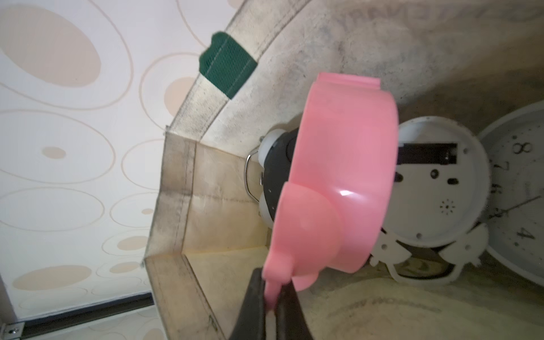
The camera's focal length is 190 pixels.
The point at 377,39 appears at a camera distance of 13.5 cm.
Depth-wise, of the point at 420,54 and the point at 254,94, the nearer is the point at 420,54.
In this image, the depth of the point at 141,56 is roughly 18.0 cm.
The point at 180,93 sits 21.7 cm from the camera.
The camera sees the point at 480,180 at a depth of 11.2 cm.
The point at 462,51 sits 12.2 cm from the camera.
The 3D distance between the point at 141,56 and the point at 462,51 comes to 25.4 cm.
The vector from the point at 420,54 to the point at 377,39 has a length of 3.1 cm.
